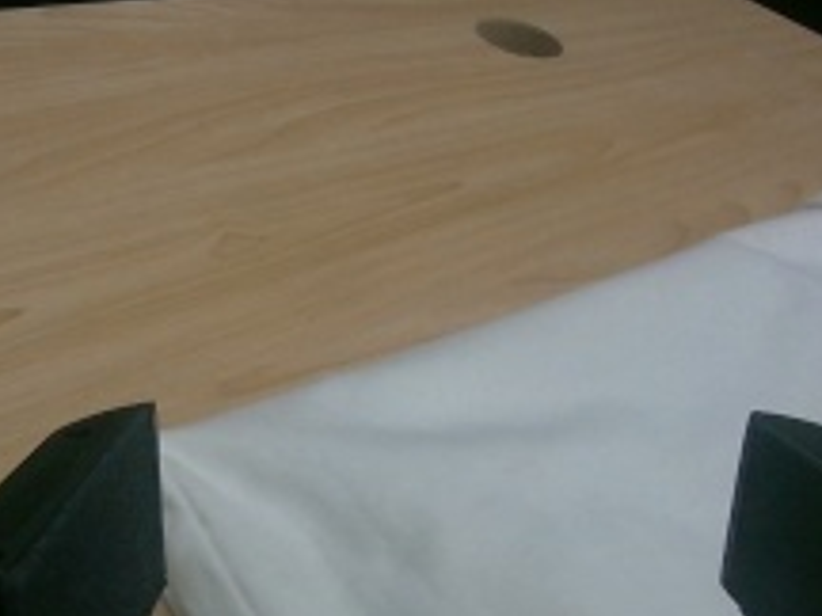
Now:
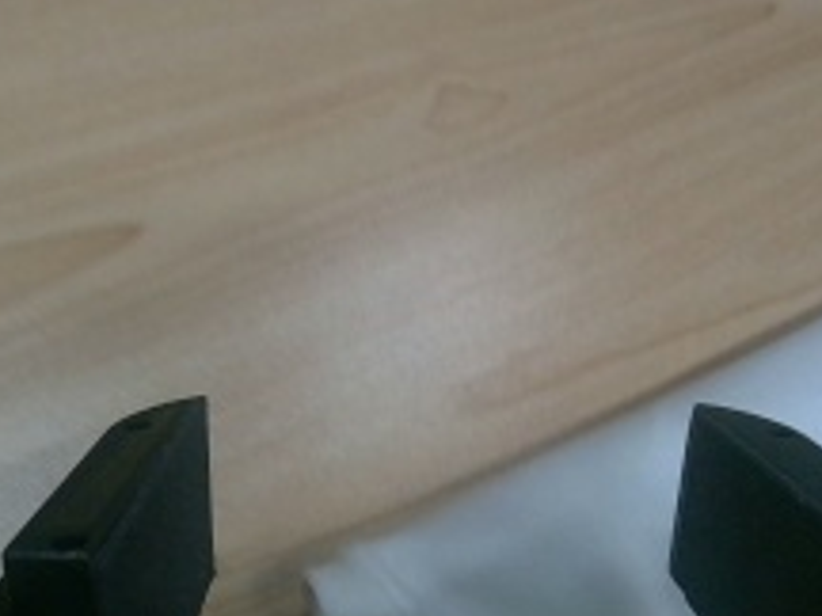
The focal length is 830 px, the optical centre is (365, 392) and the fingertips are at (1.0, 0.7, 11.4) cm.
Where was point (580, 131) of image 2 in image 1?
[315, 253]
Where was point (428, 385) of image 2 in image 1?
[198, 385]
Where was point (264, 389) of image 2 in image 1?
[94, 389]
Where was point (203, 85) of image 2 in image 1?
[67, 239]
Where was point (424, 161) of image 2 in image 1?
[208, 272]
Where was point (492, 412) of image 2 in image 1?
[240, 396]
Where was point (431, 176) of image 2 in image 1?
[212, 279]
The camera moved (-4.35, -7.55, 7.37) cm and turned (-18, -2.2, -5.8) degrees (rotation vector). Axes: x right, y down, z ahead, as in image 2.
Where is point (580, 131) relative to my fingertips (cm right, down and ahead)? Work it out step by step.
Match in image 1: (315, 253)
Lens distortion: small
Corrected for the turn = (315, 253) rotated by (18, 2.2, 5.8) degrees = (373, -43)
Disparity in x = 373 - 580 = -207 px
Pixels from centre = 373 - 365 = 8 px
Depth = (focal length × move right - pixels from centre × move ahead) / disparity = (830 × (-4.35) - 8 × 7.37) / (-207) = (-3610.5 - 58.96) / (-207) = -3669.46 / (-207) = 17.7 cm
Right of the camera = (x - centre x) × depth / focal length = (580 - 365) × 17.7 / 830 = 4.6 cm
Down from the camera = (y - centre y) × depth / focal length = (131 - 392) × 17.7 / 830 = -5.6 cm
From the fingertips = (right, down, depth) - fingertips = (4.6, -5.6, 17.7) - (1.0, 0.7, 11.4) = (3.6, -6.3, 6.3) cm
Is that point where the fingertips would close? no
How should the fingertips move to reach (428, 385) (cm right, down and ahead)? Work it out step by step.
Match in image 1: (198, 385)
Lens distortion: small
Corrected for the turn = (198, 385) rotated by (18, 2.2, 5.8) degrees = (238, 99)
Disparity in y = 99 - 385 = -286 px
Pixels from centre = 99 - 392 = -293 px
Depth = (focal length × move down - pixels from centre × move ahead) / disparity = (830 × (-7.55) - (-293) × 7.37) / (-286) = (-6266.5 - (-2159.41)) / (-286) = -4107.09 / (-286) = 14.4 cm
Right of the camera = (x - centre x) × depth / focal length = (428 - 365) × 14.4 / 830 = 1.1 cm
Down from the camera = (y - centre y) × depth / focal length = (385 - 392) × 14.4 / 830 = -0.1 cm
From the fingertips = (right, down, depth) - fingertips = (1.1, -0.1, 14.4) - (1.0, 0.7, 11.4) = (0.1, -0.8, 3.0) cm
Is that point where the fingertips would close? no
